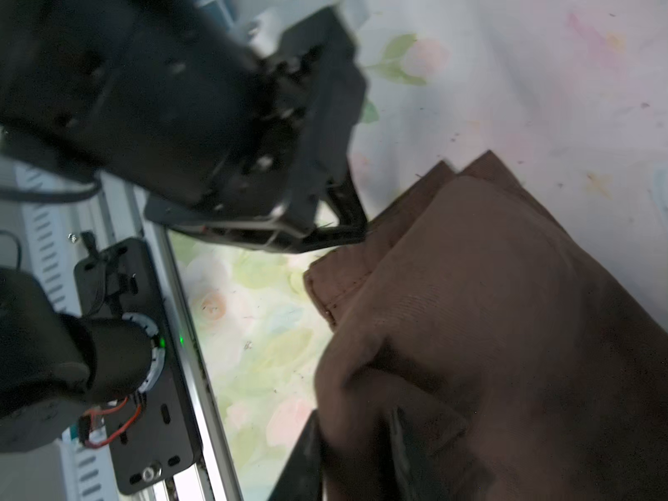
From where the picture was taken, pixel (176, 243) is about 284 mm away.
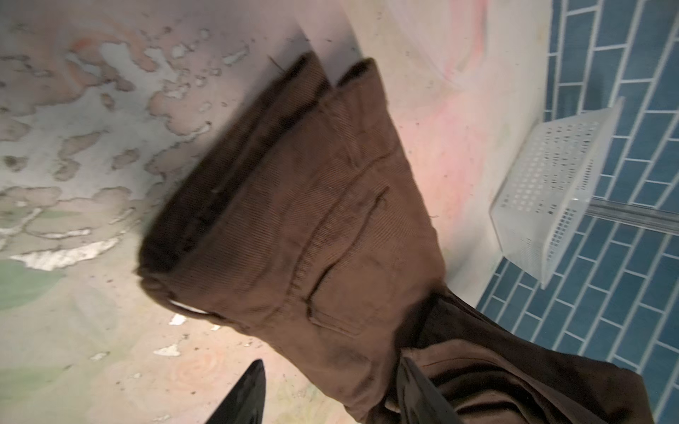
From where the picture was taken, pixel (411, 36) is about 203 mm away.
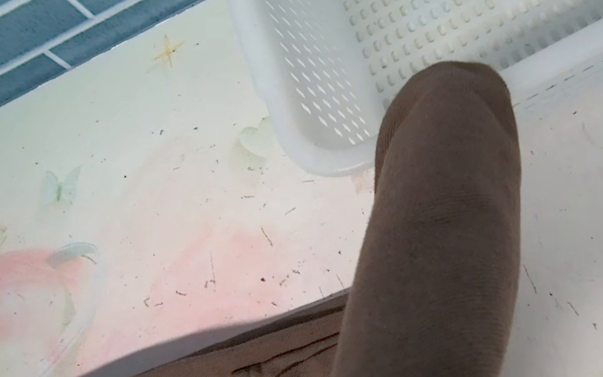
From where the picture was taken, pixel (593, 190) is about 252 mm away.
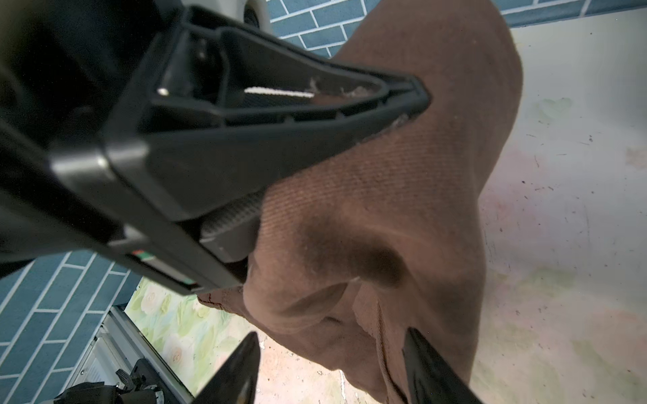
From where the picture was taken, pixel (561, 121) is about 291 mm away.
